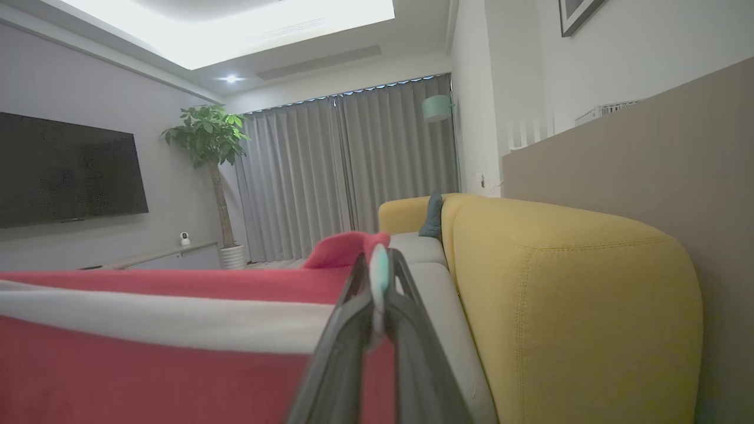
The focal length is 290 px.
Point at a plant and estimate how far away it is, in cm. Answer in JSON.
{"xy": [207, 135], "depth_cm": 309.9}
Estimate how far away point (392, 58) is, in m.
3.514
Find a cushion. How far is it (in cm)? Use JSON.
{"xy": [433, 214], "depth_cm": 236.1}
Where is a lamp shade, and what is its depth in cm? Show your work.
Position in the image: (437, 108)
Endpoints: (422, 109), (451, 107)
Apparent span = √((451 − 422)² + (109 − 107)²) = 29 px
Physical span ≈ 29.9 cm
Depth = focal length × physical span / apparent span = 290 × 29.9 / 29 = 299.0 cm
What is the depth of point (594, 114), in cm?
79.5
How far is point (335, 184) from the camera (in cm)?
385.4
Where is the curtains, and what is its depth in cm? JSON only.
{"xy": [341, 171], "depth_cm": 381.9}
